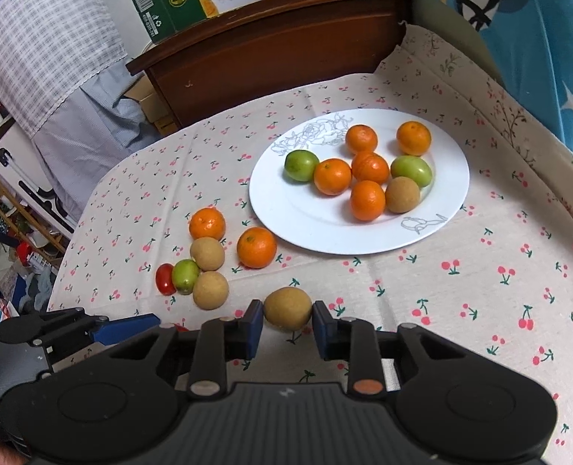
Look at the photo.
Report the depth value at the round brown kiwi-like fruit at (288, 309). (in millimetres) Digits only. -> 140
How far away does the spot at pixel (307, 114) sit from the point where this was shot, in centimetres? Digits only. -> 34.3
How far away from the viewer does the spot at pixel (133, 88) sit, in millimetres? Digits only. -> 589
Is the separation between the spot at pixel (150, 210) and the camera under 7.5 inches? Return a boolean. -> False
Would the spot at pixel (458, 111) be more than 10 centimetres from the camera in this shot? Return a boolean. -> True
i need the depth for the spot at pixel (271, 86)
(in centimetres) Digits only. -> 42.1
